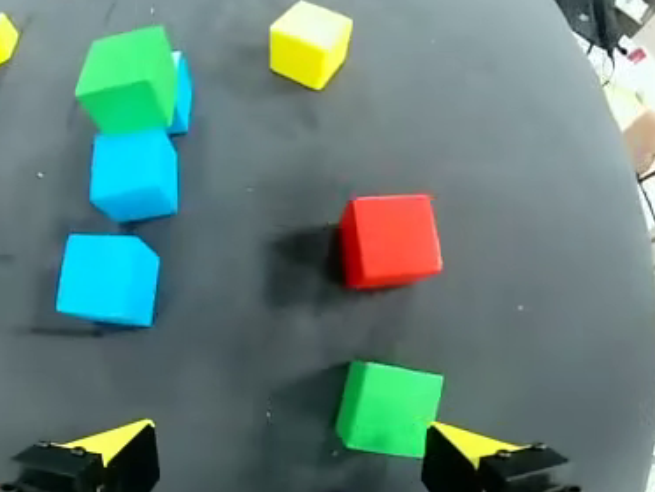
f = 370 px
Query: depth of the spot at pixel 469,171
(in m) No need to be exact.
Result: 0.18 metres.
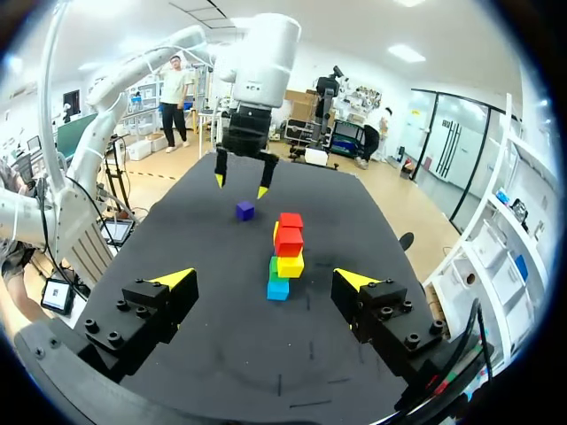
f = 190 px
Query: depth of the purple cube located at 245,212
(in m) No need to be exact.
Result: 0.42 metres.
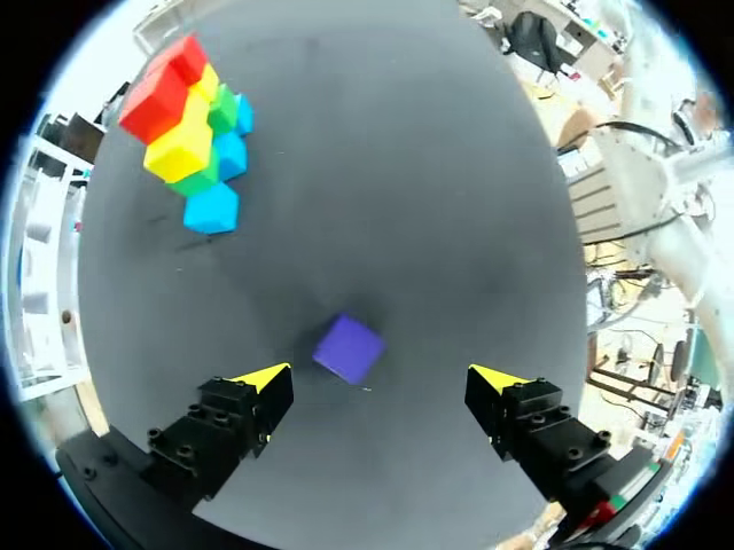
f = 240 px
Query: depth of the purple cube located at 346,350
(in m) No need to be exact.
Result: 0.13 metres.
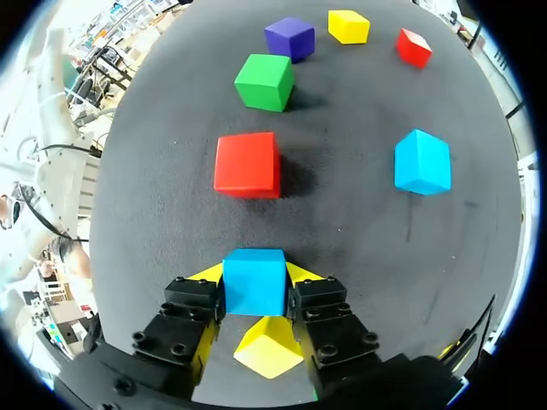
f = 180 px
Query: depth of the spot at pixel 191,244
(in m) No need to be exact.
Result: 0.12 metres.
